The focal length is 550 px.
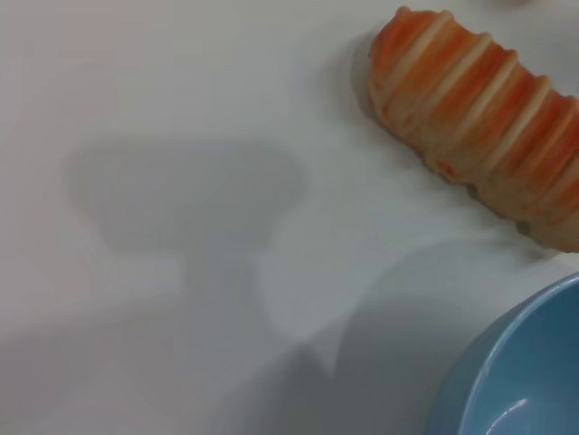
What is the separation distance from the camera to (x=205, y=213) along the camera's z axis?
246 millimetres

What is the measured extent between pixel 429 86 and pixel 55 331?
0.184 m

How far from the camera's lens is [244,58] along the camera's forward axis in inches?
10.78

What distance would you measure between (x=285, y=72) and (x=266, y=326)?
0.411 feet

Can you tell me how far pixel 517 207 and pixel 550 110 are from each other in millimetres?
44

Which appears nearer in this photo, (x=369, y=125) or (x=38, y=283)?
(x=38, y=283)

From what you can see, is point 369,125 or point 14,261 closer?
point 14,261

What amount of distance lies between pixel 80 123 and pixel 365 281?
0.147 metres

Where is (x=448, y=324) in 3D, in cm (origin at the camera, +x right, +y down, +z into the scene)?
(7.3, 4.6, 24.4)

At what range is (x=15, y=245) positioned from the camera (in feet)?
0.758

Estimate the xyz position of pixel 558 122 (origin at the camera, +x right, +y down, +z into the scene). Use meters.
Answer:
(0.113, -0.040, 0.228)

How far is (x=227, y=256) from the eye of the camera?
0.791 ft

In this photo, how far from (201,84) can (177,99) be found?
0.014 m

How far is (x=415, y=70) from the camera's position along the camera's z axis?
0.780ft

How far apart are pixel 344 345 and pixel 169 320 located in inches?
2.93

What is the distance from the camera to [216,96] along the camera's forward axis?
26.5 centimetres

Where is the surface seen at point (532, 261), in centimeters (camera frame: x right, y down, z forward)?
(11.6, 1.9, 25.9)

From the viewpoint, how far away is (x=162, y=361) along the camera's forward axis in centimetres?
22.4

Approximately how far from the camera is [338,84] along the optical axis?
276 millimetres

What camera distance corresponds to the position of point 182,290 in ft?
0.767
